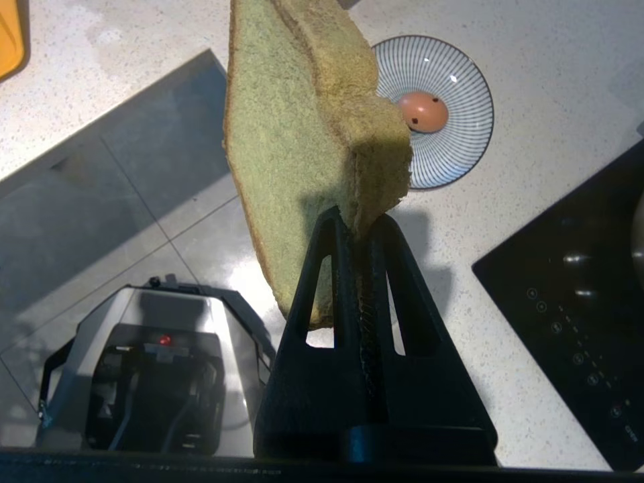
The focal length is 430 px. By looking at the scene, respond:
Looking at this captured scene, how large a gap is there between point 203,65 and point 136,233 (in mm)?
890

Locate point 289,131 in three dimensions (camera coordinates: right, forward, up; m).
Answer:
(-0.011, 0.149, 0.038)

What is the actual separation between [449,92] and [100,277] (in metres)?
1.154

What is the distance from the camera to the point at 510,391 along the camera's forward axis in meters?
0.519

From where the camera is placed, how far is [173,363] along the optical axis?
1.069m

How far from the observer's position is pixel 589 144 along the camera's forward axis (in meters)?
0.550

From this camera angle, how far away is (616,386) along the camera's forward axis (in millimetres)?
524

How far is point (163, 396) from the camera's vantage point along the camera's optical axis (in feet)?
3.485

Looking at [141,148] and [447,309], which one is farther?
[141,148]

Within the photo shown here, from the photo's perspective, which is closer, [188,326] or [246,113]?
[246,113]

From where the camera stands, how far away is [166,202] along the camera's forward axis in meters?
1.309

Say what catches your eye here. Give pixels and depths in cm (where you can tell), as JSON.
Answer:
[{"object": "black cooktop", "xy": [592, 322], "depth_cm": 52.8}, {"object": "bread", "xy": [310, 140]}]

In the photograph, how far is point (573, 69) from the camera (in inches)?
21.77

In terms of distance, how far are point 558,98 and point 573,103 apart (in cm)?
2.1

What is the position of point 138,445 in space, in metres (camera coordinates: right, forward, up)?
(-0.445, 1.035, -0.495)

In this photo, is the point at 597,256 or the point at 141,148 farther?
the point at 141,148

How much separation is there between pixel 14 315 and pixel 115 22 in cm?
111.3

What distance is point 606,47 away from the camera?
0.559m
